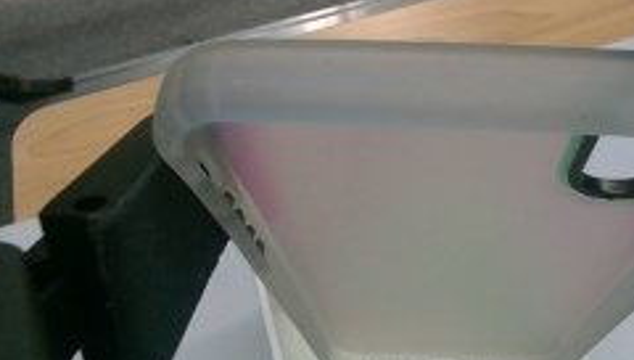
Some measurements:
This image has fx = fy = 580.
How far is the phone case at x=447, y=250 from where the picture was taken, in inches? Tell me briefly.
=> The phone case at x=447, y=250 lies at roughly 3.8in from the camera.
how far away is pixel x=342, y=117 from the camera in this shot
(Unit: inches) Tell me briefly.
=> The camera sees pixel x=342, y=117 at a depth of 2.5in.
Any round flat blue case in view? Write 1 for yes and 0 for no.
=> 0
